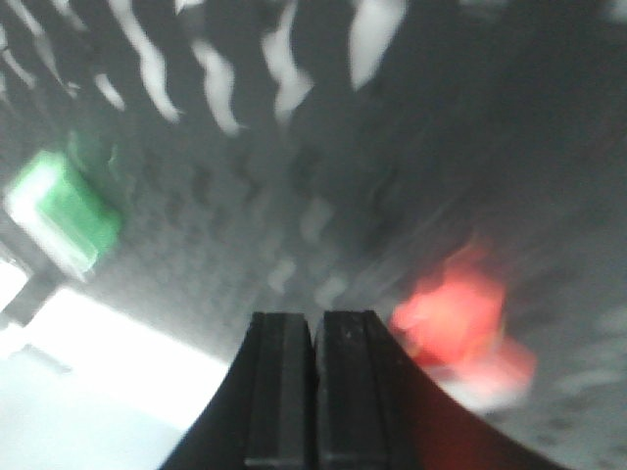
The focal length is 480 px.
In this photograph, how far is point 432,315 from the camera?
5.65 inches

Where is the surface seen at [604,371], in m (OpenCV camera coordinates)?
(0.077, 0.040, 0.130)

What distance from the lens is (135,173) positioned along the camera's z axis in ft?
0.542

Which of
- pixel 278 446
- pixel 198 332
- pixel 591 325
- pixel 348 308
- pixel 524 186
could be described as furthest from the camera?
pixel 198 332

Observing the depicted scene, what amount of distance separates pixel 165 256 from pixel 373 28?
163 mm

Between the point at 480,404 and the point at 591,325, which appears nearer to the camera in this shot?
the point at 591,325

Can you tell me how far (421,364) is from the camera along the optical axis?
150 mm

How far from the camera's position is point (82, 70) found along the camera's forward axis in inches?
5.23

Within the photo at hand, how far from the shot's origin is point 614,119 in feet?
0.239

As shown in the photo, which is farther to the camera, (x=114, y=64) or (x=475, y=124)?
(x=114, y=64)

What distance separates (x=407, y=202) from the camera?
11.3cm

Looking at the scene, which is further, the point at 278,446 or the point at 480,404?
the point at 480,404

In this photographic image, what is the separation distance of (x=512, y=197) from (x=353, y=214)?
43 millimetres

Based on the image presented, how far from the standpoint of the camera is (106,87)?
134 millimetres

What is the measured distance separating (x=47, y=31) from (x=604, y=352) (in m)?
0.163

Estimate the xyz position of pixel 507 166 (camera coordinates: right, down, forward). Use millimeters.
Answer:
(36, -10, 90)

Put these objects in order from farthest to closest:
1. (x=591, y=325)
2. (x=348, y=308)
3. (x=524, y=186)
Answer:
1. (x=348, y=308)
2. (x=591, y=325)
3. (x=524, y=186)

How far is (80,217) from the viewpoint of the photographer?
0.654ft

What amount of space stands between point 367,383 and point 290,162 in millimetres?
58

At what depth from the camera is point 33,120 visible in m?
0.172

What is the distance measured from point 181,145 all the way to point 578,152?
0.100m

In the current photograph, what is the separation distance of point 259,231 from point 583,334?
0.310ft

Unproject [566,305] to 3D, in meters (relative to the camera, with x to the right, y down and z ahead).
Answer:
(0.059, 0.020, 0.114)
